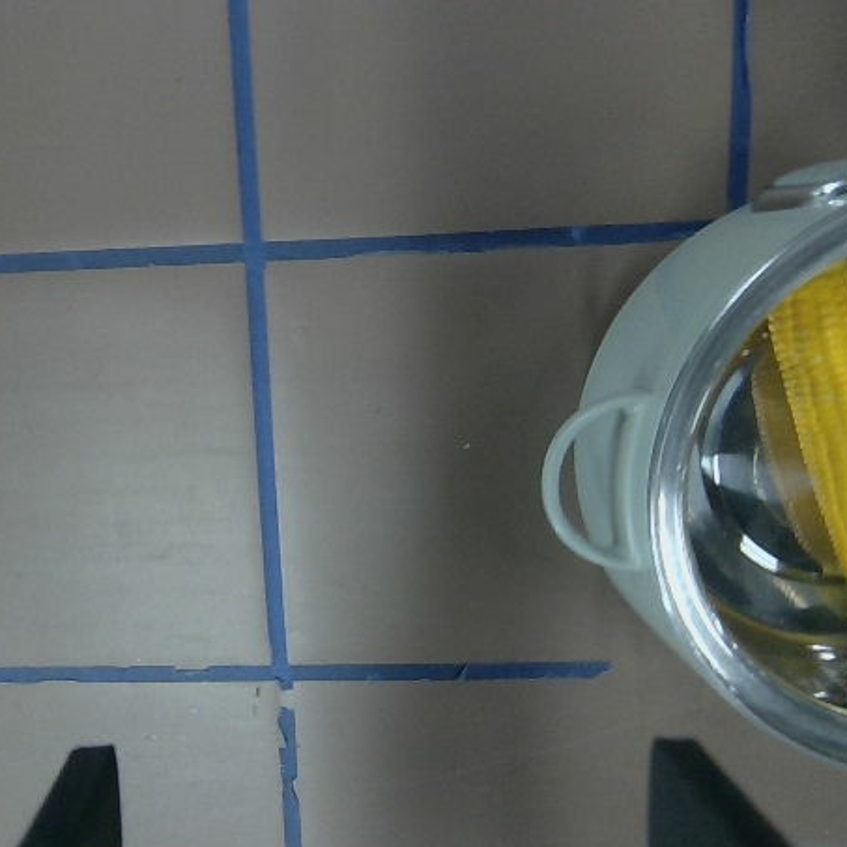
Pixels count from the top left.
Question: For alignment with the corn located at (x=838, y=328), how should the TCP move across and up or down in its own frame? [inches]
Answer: Go 8.3 in to the right and 3.4 in up.

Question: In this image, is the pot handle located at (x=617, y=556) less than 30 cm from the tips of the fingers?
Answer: yes

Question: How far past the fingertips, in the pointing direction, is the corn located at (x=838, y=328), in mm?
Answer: Roughly 212 mm.

